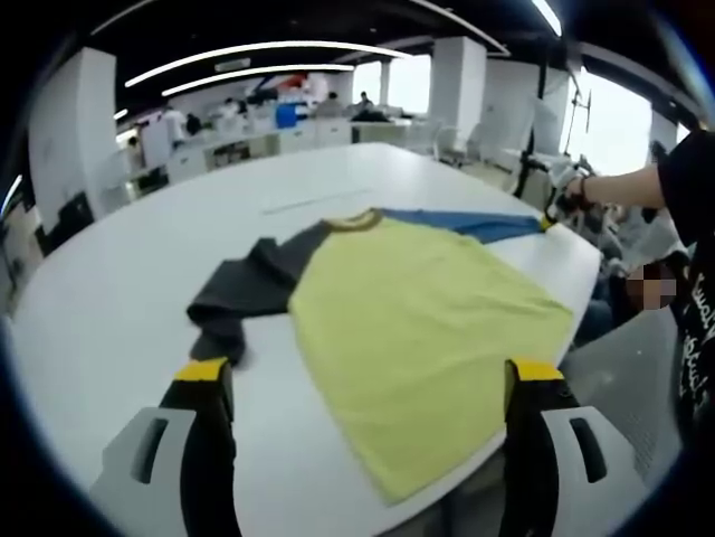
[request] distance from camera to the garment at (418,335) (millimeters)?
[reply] 267 mm
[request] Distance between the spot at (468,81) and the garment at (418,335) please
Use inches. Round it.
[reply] 169 in
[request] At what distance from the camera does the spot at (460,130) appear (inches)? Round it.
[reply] 128 in
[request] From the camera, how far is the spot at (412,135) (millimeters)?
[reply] 2343 mm
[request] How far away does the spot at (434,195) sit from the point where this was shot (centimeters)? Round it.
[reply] 60 cm
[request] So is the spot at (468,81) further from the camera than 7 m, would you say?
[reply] no
